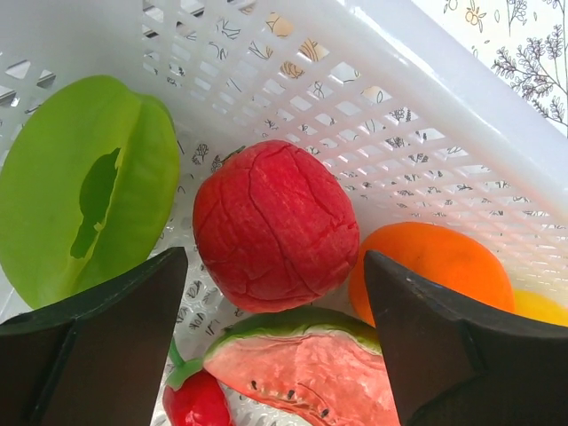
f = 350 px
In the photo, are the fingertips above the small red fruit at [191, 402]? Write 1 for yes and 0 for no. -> 1
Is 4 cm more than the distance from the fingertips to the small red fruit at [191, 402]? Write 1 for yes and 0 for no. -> 0
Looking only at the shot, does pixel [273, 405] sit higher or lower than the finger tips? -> lower
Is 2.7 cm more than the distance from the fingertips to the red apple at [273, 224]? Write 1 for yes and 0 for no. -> 0
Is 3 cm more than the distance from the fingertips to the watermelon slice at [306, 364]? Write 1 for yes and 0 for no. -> 0
